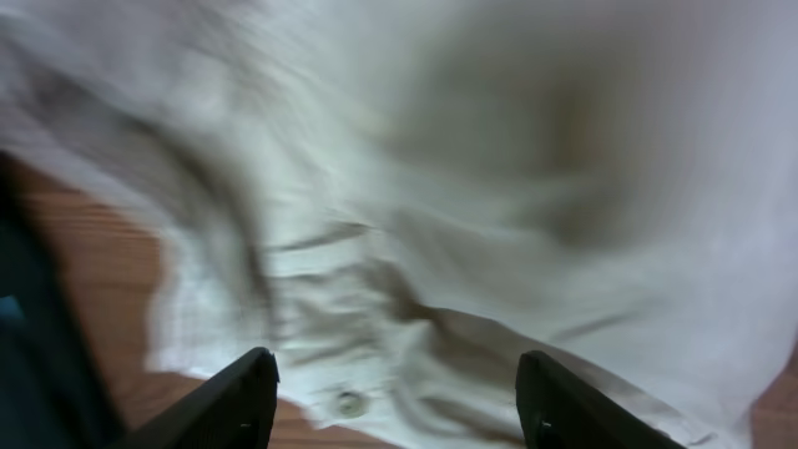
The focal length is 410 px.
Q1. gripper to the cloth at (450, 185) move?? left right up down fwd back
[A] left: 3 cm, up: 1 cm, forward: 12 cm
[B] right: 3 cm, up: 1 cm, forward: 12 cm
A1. B

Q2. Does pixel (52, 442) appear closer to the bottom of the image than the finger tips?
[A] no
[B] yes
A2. B

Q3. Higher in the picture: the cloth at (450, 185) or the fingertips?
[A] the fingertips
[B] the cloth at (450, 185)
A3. B

